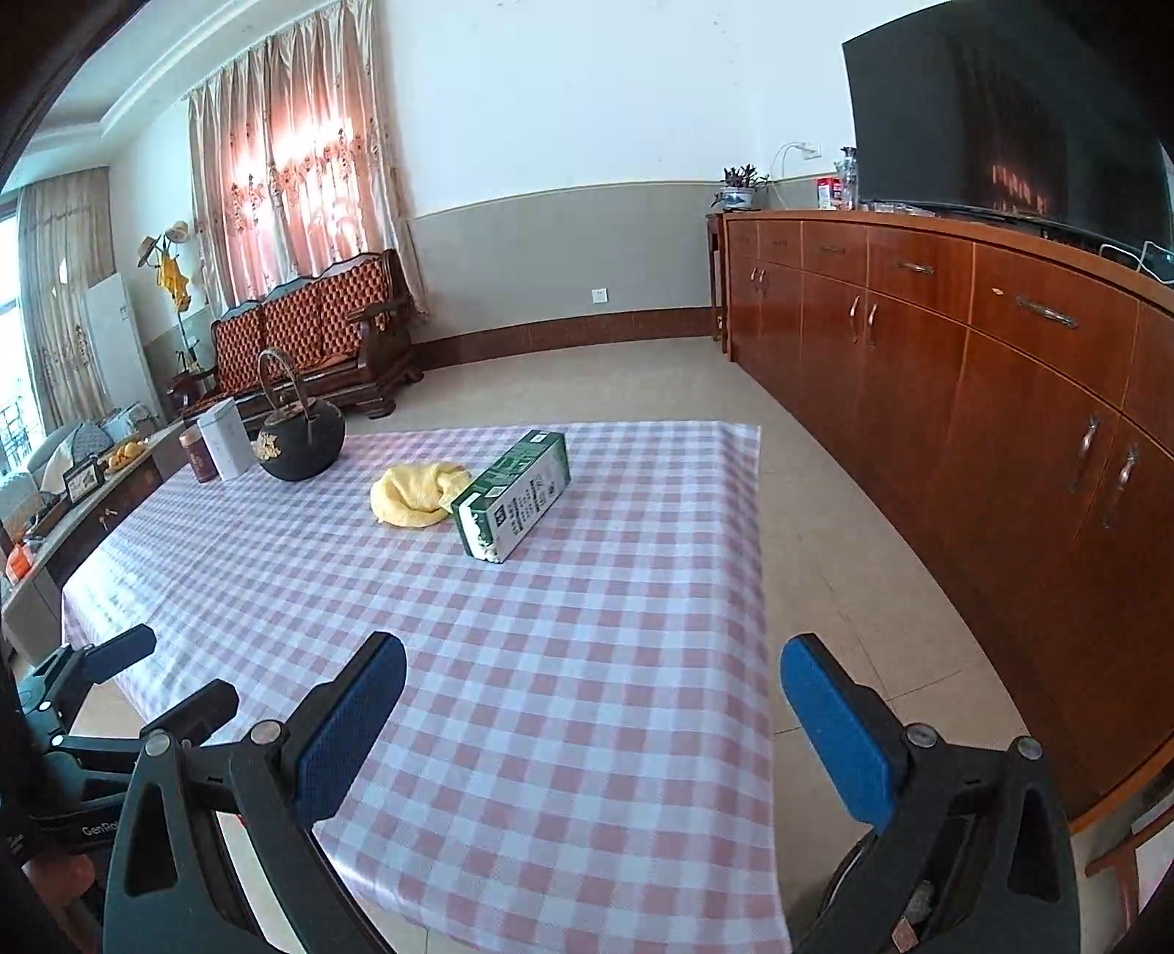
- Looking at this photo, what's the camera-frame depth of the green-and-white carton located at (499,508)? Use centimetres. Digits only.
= 34.0
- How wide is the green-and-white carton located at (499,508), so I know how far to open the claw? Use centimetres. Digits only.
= 6.3
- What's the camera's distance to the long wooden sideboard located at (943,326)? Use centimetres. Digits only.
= 65.4
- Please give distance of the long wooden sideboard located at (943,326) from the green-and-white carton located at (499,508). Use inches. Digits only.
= 36.5
